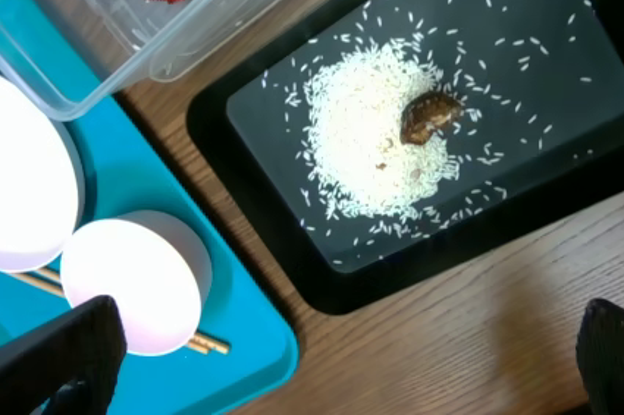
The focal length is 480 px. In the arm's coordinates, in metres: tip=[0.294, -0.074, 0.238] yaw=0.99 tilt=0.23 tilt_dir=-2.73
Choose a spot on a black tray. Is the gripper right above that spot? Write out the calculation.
Black tray: pixel (598, 90)
Where the gripper would land: (417, 99)
Error right in the image ≈ 0.113 m
Error up in the image ≈ 0.008 m
Image right, in the arm's axes = (cos(yaw), sin(yaw)) = (cos(0.99), sin(0.99)) = (0.549, 0.836)
Image up, in the arm's axes = (-sin(yaw), cos(yaw)) = (-0.836, 0.549)
Move = error right × image right + error up × image up = 0.113 × (0.549, 0.836) + 0.008 × (-0.836, 0.549) = (0.055, 0.099) m
Target = tip + move = (0.294, -0.074) + (0.055, 0.099) = (0.349, 0.025) m
Length of the move = √(0.055² + 0.099²) = 0.113 m
Lined up (within 0.02 m)? 0.113 ≥ 0.02, so no
